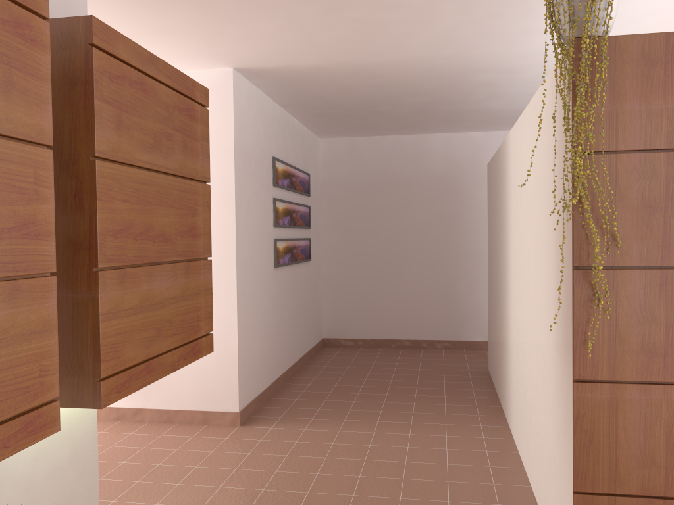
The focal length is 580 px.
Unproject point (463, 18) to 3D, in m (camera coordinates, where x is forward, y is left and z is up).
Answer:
(3.17, -0.69, 1.27)

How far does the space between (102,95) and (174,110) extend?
20.0 inches

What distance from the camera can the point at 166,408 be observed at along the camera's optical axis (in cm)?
419

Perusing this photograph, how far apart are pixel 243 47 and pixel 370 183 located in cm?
346

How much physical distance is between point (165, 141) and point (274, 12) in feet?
4.01

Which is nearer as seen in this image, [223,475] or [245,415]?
[223,475]

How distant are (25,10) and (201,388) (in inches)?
122

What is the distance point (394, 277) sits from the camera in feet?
22.6

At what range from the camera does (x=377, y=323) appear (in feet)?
22.7

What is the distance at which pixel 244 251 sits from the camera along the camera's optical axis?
4.24 metres

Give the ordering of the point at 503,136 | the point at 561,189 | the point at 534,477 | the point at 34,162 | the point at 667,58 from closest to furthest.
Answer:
the point at 34,162 < the point at 667,58 < the point at 561,189 < the point at 534,477 < the point at 503,136

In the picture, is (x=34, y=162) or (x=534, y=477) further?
(x=534, y=477)

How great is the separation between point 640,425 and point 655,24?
240 centimetres

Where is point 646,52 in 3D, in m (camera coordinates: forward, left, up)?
(1.99, -1.05, 0.68)

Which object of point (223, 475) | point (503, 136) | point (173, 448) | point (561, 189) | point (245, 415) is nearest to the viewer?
point (561, 189)

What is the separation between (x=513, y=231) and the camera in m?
3.68

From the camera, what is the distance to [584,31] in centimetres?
196

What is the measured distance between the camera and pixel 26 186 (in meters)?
1.47

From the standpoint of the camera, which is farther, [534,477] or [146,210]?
[534,477]

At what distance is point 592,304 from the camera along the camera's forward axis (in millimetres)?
2042

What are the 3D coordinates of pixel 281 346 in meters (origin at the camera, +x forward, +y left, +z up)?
(5.20, 0.50, -0.84)

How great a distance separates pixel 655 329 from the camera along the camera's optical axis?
201cm

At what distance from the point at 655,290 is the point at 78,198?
6.30 feet
